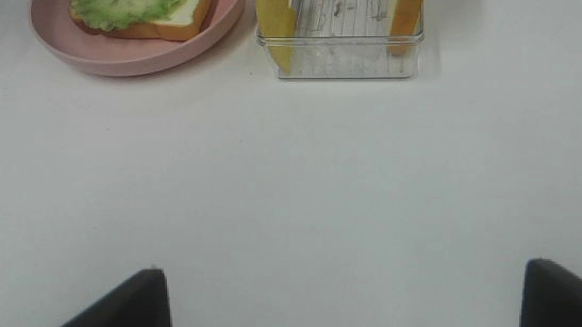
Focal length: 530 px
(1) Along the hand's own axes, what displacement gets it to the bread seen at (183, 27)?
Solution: 12.9 cm to the left, 1.6 cm up, 38.0 cm forward
